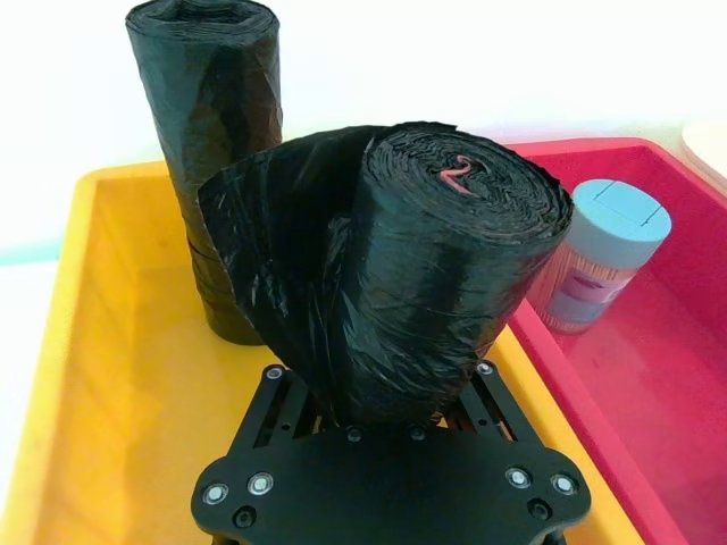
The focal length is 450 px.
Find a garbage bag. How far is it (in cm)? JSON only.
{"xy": [382, 250], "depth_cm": 8.5}
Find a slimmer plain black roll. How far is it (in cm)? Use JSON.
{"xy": [206, 53], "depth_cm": 13.7}
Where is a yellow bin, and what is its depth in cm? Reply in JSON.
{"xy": [142, 396], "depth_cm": 22.4}
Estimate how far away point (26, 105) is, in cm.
22.3
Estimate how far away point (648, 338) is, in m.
0.282
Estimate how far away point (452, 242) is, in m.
0.077
